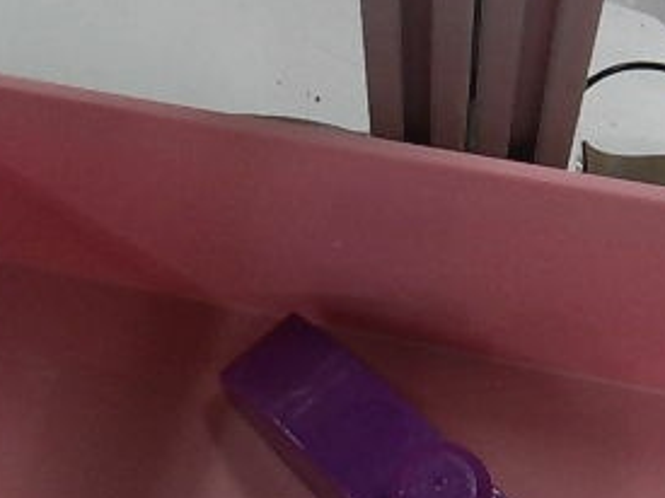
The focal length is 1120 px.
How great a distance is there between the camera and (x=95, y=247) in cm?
35.8

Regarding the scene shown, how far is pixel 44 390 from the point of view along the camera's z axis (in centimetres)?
35.8

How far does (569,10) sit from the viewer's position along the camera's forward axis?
27.8 centimetres

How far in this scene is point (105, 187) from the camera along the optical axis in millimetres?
323

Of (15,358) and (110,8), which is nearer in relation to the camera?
(15,358)

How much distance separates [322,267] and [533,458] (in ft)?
0.281

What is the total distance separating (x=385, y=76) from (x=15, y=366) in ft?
0.501

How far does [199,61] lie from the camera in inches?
21.75

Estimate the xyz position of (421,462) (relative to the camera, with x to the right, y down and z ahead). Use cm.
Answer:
(2.3, 5.5, 28.8)

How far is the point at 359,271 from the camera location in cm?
32.9

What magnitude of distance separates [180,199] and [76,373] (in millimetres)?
78

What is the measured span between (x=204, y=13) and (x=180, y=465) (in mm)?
291

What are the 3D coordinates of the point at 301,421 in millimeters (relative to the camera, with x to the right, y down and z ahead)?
(-9, 49, 314)

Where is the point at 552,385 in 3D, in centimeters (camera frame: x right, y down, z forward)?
(6.8, 4.2, 34.6)

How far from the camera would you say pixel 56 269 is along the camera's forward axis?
1.235 ft

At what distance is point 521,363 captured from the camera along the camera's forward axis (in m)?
0.350

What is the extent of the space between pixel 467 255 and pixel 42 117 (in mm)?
120

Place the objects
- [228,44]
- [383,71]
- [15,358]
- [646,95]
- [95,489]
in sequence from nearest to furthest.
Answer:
1. [383,71]
2. [95,489]
3. [15,358]
4. [646,95]
5. [228,44]

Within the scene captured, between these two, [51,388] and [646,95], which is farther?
[646,95]

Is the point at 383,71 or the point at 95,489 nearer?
the point at 383,71

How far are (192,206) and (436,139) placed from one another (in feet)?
0.254

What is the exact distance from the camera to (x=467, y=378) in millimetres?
349

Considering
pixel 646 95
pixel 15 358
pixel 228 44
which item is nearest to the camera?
pixel 15 358
